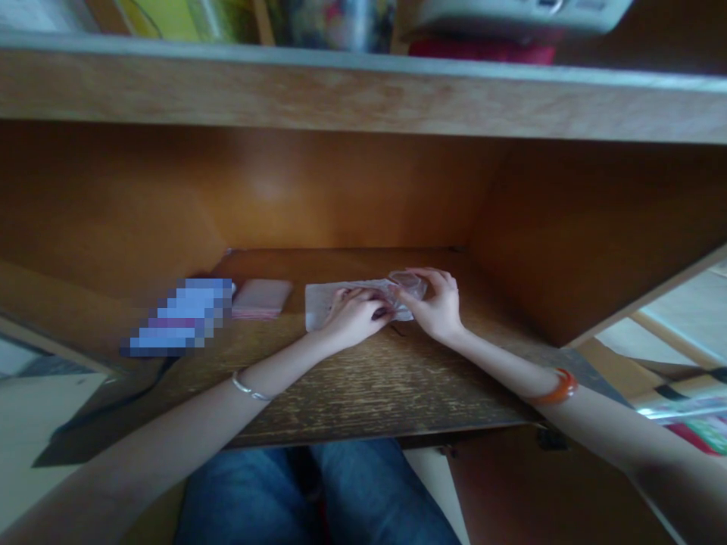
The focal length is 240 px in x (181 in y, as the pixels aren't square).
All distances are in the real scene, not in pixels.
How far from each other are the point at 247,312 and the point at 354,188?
35.2 centimetres

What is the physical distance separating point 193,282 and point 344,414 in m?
0.312

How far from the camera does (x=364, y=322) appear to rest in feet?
1.069

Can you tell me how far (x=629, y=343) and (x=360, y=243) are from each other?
58.4cm

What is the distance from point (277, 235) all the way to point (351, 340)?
35.5 cm

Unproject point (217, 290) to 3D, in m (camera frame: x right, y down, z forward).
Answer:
(-0.235, 0.039, 0.396)

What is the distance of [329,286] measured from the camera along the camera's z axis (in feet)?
1.488

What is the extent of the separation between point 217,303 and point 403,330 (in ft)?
0.986

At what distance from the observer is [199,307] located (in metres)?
0.358

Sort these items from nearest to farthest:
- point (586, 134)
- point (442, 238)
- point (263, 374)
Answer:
point (586, 134) < point (263, 374) < point (442, 238)

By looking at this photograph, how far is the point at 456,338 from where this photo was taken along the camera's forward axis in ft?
0.929

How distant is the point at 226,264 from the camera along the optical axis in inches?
20.29

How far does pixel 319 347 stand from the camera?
0.296 m

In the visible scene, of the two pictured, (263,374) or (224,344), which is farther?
(224,344)

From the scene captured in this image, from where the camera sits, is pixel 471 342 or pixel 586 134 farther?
pixel 471 342

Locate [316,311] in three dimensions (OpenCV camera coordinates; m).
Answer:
(-0.076, 0.084, 0.395)

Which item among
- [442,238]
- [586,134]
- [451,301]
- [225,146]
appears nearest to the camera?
[586,134]

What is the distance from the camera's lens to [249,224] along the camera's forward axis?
0.494m

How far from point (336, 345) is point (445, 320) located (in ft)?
0.465

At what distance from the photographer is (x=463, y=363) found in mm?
313

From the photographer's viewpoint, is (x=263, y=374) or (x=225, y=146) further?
(x=225, y=146)

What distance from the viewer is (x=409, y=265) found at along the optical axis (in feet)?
1.678

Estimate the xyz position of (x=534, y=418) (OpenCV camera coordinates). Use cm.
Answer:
(19.0, 21.7, 26.3)
